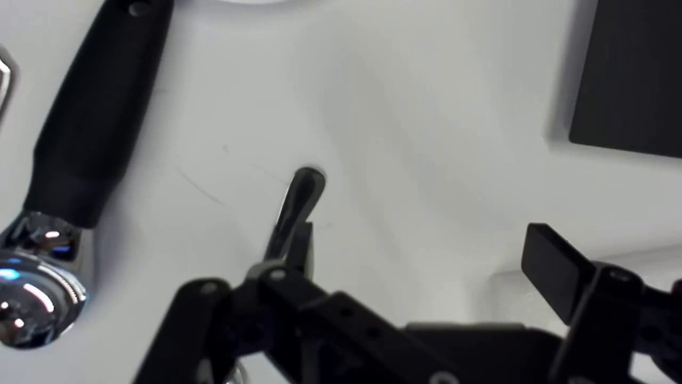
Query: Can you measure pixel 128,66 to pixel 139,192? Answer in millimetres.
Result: 65 mm.
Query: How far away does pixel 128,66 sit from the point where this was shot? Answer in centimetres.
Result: 17.0 cm.
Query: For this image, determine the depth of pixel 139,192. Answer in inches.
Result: 8.0 in.
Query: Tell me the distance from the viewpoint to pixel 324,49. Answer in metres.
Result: 0.207 m.
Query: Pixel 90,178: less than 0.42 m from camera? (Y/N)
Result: Y.
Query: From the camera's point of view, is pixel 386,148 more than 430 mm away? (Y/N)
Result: N.
